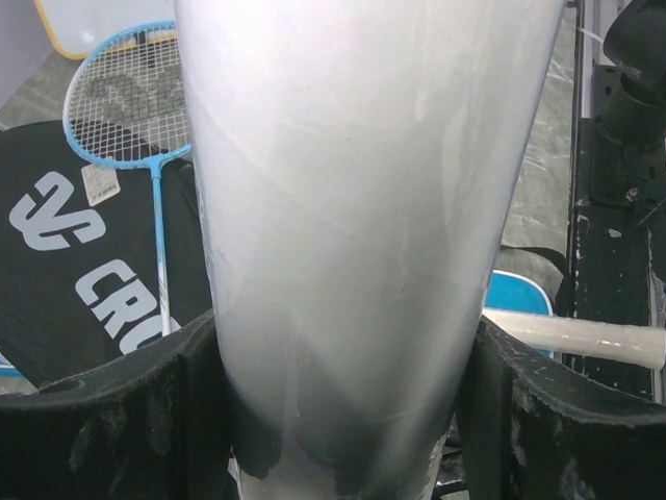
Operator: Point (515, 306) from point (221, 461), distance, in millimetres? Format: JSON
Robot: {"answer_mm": 295}
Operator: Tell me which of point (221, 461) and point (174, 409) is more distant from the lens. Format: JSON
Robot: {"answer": "point (221, 461)"}
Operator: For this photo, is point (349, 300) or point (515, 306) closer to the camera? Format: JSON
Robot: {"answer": "point (349, 300)"}
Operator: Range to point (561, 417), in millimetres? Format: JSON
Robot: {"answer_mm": 58}
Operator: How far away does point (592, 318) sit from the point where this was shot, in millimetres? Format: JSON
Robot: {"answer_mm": 357}
